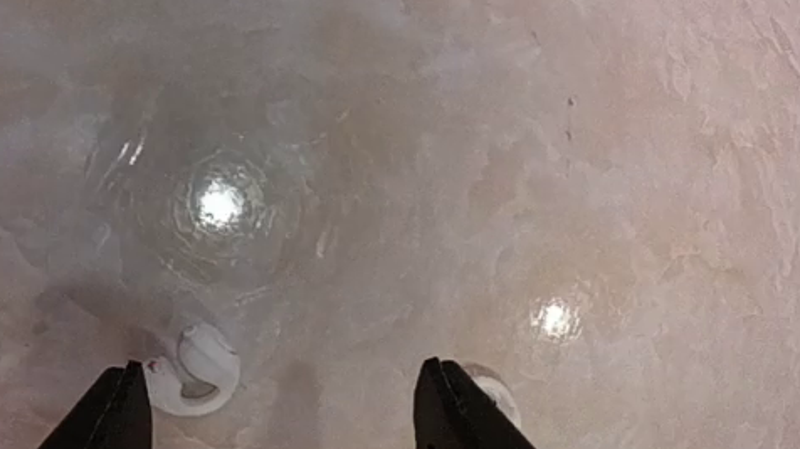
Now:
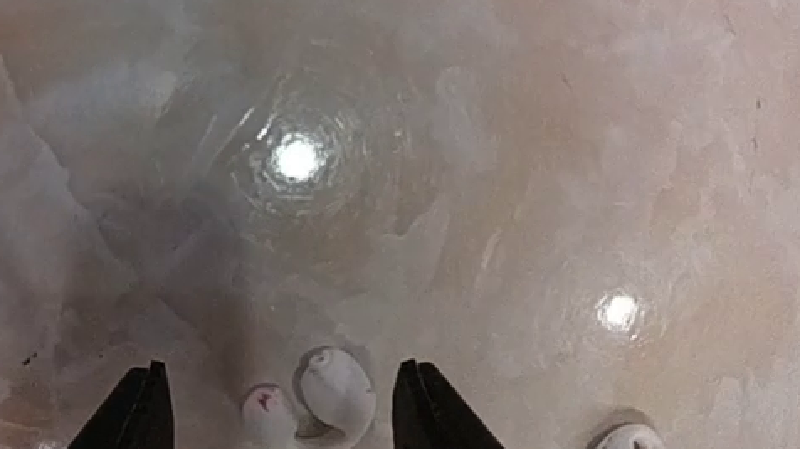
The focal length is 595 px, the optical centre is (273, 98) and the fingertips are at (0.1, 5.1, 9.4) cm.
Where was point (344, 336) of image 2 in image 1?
[212, 314]
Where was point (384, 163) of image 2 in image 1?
[230, 179]
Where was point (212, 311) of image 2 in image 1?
[108, 303]
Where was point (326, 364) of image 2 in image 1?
[195, 333]
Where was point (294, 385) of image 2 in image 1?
[177, 354]
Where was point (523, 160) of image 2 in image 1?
[345, 168]
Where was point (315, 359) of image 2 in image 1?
[186, 331]
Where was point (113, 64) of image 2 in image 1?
[20, 119]
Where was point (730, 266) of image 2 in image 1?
[554, 239]
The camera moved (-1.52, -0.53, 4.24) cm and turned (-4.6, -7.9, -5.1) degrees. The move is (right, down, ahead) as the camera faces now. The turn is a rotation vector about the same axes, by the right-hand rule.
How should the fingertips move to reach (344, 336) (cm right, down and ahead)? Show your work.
In image 1: (212, 314)
Lens distortion: small
Corrected for the turn = (212, 314) rotated by (4.6, 7.9, 5.1) degrees = (278, 258)
Disparity in y = 258 - 336 = -78 px
Pixels from centre = 258 - 98 = 160 px
Depth = (focal length × move down - pixels from centre × move ahead) / disparity = (595 × (-0.53) - 160 × 4.24) / (-78) = (-315.35 - 678.4) / (-78) = -993.75 / (-78) = 12.7 cm
Right of the camera ≈ 1.6 cm
Down from the camera ≈ 5.4 cm
Offset = (right, down, depth) - fingertips = (1.6, 5.4, 12.7) - (0.1, 5.1, 9.4) = (1.5, 0.3, 3.3) cm
Is that point where the fingertips would close? no
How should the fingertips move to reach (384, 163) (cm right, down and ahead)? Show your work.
In image 1: (230, 179)
Lens distortion: small
Corrected for the turn = (230, 179) rotated by (4.6, 7.9, 5.1) degrees = (307, 130)
Disparity in x = 307 - 384 = -77 px
Pixels from centre = 307 - 273 = 34 px
Depth = (focal length × move right - pixels from centre × move ahead) / disparity = (595 × (-1.52) - 34 × 4.24) / (-77) = (-904.4 - 144.16) / (-77) = -1048.56 / (-77) = 13.6 cm
Right of the camera = (x - centre x) × depth / focal length = (384 - 273) × 13.6 / 595 = 2.5 cm
Down from the camera = (y - centre y) × depth / focal length = (163 - 98) × 13.6 / 595 = 1.5 cm
Offset = (right, down, depth) - fingertips = (2.5, 1.5, 13.6) - (0.1, 5.1, 9.4) = (2.4, -3.6, 4.2) cm
Is that point where the fingertips would close? no
